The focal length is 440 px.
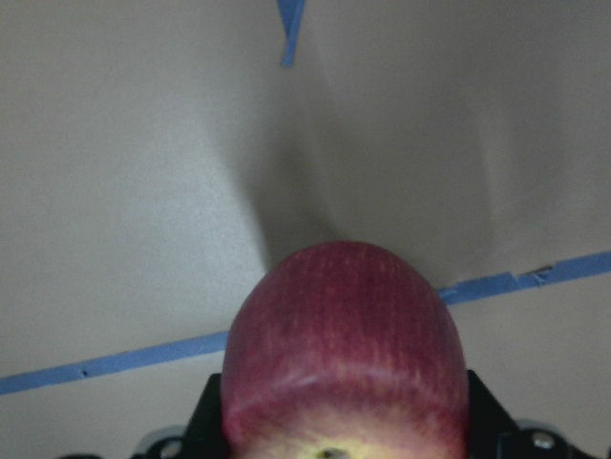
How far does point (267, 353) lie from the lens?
0.366ft

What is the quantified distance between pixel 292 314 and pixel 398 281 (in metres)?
0.033

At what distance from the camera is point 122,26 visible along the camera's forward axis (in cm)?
14.4

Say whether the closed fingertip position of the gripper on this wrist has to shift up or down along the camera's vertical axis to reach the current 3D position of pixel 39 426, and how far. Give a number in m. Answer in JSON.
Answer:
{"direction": "down", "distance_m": 0.047}

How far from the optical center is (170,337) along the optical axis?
201 mm

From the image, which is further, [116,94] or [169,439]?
[116,94]

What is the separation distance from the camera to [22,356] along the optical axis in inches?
8.31

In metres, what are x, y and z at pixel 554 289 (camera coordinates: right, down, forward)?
(0.100, 0.024, 0.180)

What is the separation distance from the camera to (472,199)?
0.539 feet

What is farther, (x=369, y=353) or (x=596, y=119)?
(x=596, y=119)

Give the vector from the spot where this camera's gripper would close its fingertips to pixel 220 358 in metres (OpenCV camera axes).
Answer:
(-0.052, 0.002, 0.045)

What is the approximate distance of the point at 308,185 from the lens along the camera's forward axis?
165 millimetres

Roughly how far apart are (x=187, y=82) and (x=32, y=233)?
0.304ft

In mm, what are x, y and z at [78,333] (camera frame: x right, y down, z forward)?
(-105, 47, 203)

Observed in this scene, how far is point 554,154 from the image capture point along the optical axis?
155 millimetres

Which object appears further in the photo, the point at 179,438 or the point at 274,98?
the point at 274,98

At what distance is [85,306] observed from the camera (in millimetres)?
196

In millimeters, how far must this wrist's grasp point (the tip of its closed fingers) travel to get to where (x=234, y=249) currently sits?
67

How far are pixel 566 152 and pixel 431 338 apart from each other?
90 millimetres

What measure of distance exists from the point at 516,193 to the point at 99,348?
0.191 metres

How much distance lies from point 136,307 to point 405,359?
132 mm

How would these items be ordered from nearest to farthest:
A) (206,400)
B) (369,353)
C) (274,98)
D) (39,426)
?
1. (369,353)
2. (206,400)
3. (274,98)
4. (39,426)

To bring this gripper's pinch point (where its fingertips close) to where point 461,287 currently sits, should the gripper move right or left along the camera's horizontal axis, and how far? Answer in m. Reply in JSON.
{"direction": "right", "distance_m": 0.051}

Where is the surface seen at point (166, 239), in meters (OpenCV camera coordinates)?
(-0.057, 0.004, 0.179)

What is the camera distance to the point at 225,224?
6.86 inches

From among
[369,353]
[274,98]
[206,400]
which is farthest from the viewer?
[274,98]
